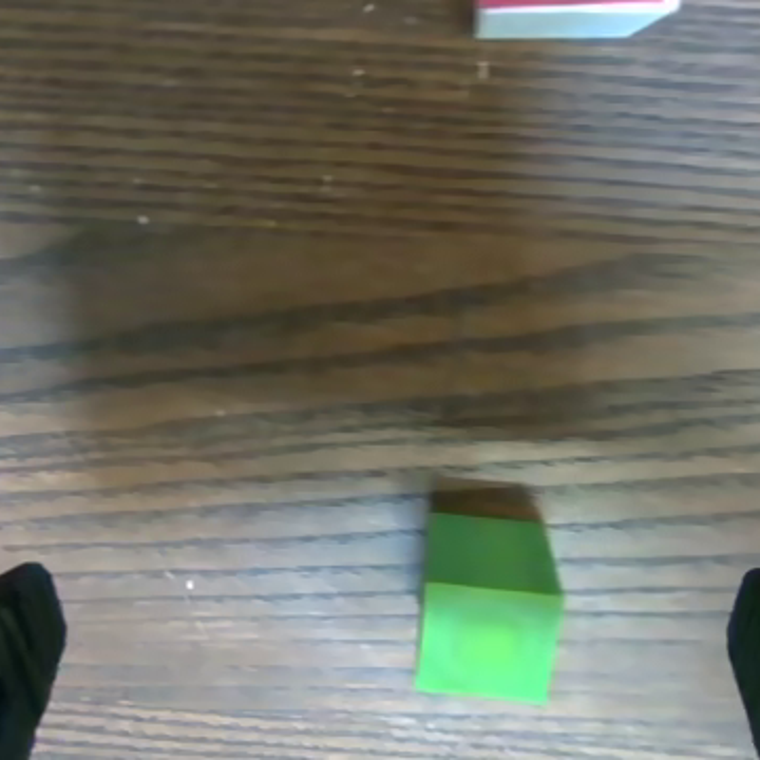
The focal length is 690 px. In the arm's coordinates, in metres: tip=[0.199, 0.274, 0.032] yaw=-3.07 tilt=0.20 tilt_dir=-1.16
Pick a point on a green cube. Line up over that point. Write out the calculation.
Green cube: at (490, 577)
Where the gripper would land: (416, 458)
Error right in the image ≈ 0.016 m
Error up in the image ≈ -0.014 m
Image right, in the arm's axes = (cos(yaw), sin(yaw)) = (cos(-3.07), sin(-3.07)) = (-0.997, -0.072)
Image up, in the arm's axes = (-sin(yaw), cos(yaw)) = (0.072, -0.997)
Move = error right × image right + error up × image up = 0.016 × (-0.997, -0.072) + (-0.014) × (0.072, -0.997) = (-0.017, 0.013) m
New position = tip + move = (0.199, 0.274) + (-0.017, 0.013) = (0.182, 0.287) m
Distance to move = √((-0.017)² + 0.013²) = 0.021 m
Lined up before the move (within 0.02 m)? 0.021 ≥ 0.02, so no
